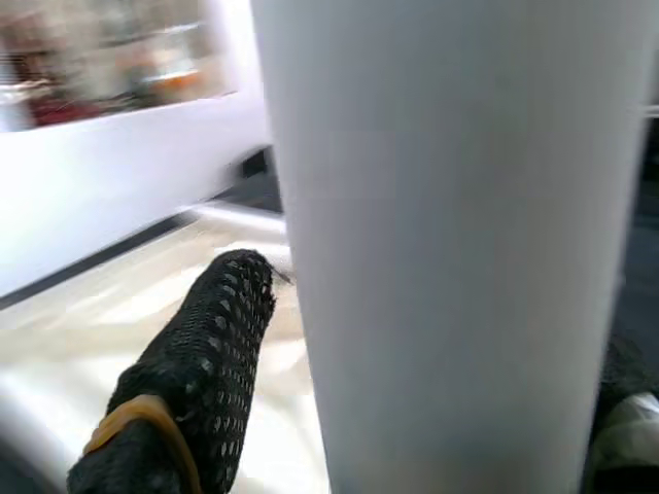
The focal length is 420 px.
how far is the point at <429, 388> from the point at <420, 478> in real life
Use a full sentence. The segment joining the point at <420, 478> and the point at <429, 388> has a length of 1.6 cm.
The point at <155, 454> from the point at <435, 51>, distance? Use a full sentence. The point at <435, 51> lies at a distance from the point at <155, 454> of about 6.0 cm.
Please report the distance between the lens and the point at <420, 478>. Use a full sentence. The distance between the lens and the point at <420, 478> is 6.0 cm.
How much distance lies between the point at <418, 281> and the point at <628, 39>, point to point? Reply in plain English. Straight-line distance, the point at <418, 281> to the point at <628, 39>: 3.3 cm.
